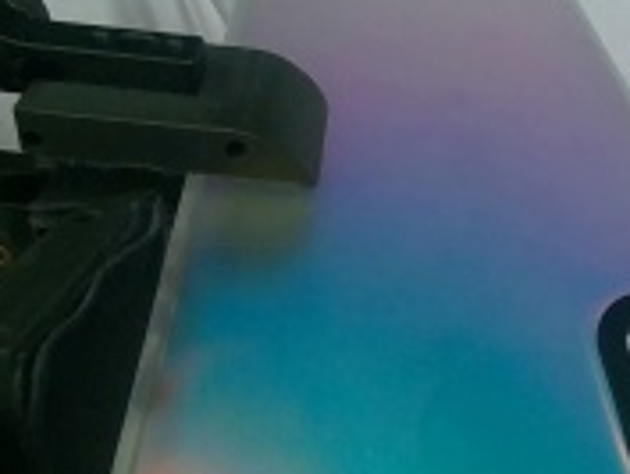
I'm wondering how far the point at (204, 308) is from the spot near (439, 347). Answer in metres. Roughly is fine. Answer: 0.03
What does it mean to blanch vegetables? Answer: Boil briefly, then chill in ice water
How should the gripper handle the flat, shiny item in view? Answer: Gently, by its edges, without scratching it
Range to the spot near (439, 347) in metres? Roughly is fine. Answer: 0.09
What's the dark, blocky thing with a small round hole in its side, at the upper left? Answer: Probably a gripper finger
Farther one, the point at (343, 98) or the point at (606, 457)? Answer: point at (343, 98)
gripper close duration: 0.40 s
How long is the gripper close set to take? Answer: 0.40 s
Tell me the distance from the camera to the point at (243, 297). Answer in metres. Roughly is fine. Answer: 0.09
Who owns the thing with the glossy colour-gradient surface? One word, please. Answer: Unknown
